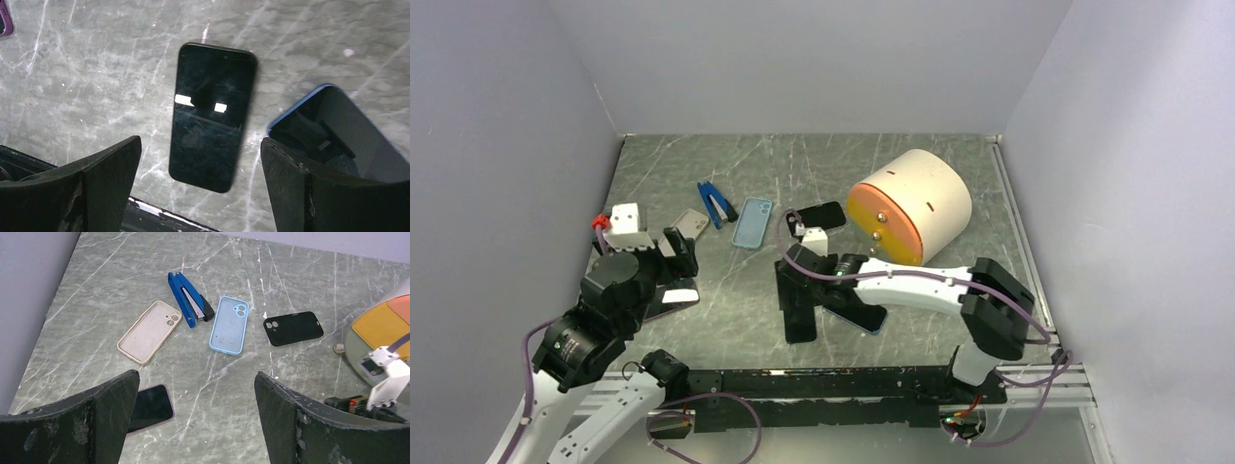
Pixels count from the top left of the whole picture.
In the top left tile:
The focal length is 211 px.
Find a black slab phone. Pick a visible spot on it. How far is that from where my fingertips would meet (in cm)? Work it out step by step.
Where the fingertips would meet: at (200, 141), depth ~ 14.9 cm
Black slab phone: at (212, 116), depth ~ 20.1 cm
Ahead = object depth - fingertip depth = 20.1 - 14.9 = 5.2 cm
Right of the fingertips ~ 0.9 cm
Down from the fingertips ~ -1.8 cm
Total distance = sqrt(ahead**2 + right**2 + down**2) = sqrt(5.2**2 + 0.9**2 + (-1.8)**2) = 5.6 cm
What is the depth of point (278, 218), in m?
0.111
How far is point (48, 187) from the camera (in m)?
0.064
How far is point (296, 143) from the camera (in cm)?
19.1
